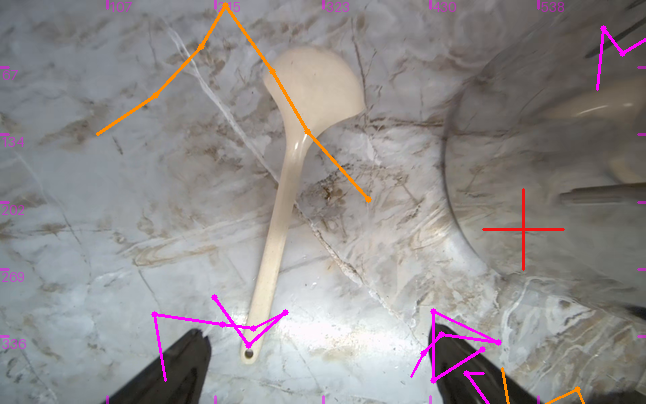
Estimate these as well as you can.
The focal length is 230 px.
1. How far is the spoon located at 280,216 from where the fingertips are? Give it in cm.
About 11.8 centimeters.
